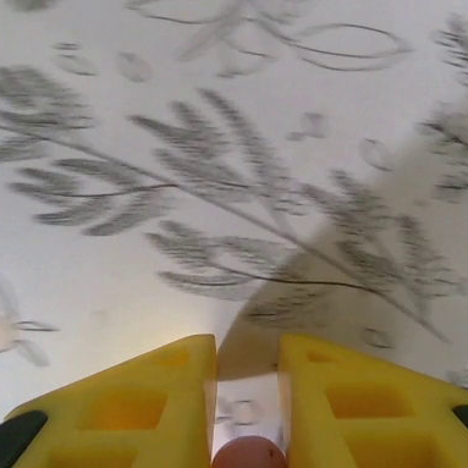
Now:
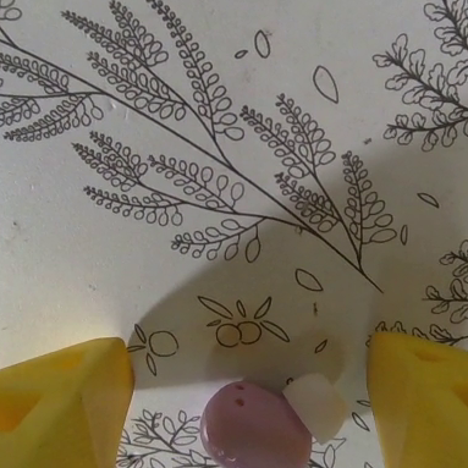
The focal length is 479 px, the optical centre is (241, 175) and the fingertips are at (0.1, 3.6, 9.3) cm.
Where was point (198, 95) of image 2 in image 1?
[260, 178]
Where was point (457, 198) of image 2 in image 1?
out of view
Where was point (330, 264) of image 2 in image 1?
[396, 321]
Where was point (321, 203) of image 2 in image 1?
[382, 265]
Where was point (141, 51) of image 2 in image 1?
[207, 144]
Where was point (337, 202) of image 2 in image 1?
[397, 262]
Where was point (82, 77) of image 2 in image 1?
[153, 173]
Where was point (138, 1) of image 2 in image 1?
[200, 100]
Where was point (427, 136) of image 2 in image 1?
out of view
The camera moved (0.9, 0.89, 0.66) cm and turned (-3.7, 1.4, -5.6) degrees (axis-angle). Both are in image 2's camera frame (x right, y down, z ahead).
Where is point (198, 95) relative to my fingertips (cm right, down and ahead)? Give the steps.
In image 1: (260, 178)
Lens distortion: small
Corrected for the turn = (260, 178) rotated by (3.7, -1.4, 5.6) degrees = (249, 148)
Shift in y = 148 - 95 = 53 px
Pixels from centre = 148 - 175 = -27 px
Depth = (focal length · move down - pixels from centre · move ahead) / shift = (479 · 0.89 - (-27) · 0.66) / 53 = (426.31 - (-17.82)) / 53 = 444.13 / 53 = 8.4 cm
Right of the camera = (x - centre x) · depth / focal length = (198 - 241) · 8.4 / 479 = -0.8 cm
Down from the camera = (y - centre y) · depth / focal length = (95 - 175) · 8.4 / 479 = -1.4 cm
From the fingertips = (right, down, depth) - fingertips = (-0.8, -1.4, 8.4) - (0.1, 3.6, 9.3) = (-0.9, -5.0, -0.9) cm
Would the fingertips close on that exact spot? no
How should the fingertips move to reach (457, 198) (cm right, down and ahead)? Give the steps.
In image 1: out of view, so can't triangulate
Depth by eye ≈ 9.0 cm
Right of the camera = (x - centre x) · depth / focal length = (457 - 241) · 9.0 / 479 = 4.1 cm
Down from the camera = (y - centre y) · depth / focal length = (198 - 175) · 9.0 / 479 = 0.4 cm
From the fingertips = (right, down, depth) - fingertips = (4.1, 0.4, 9.0) - (0.1, 3.6, 9.3) = (4.0, -3.2, -0.3) cm
Would the fingertips close on that exact spot? no
